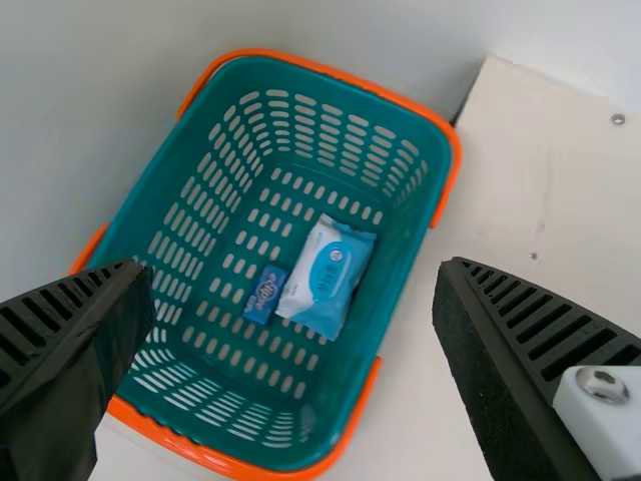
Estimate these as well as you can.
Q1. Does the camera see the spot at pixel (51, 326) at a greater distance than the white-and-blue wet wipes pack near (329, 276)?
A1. No.

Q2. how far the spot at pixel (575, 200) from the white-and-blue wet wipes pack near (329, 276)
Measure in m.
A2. They're about 0.290m apart.

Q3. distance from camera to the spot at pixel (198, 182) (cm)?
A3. Maybe 44.1cm.

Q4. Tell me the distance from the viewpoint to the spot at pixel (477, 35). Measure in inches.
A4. Roughly 18.1in.

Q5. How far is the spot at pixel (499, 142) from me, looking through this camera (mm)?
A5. Depth: 444mm.

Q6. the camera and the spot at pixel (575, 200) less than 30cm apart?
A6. No.

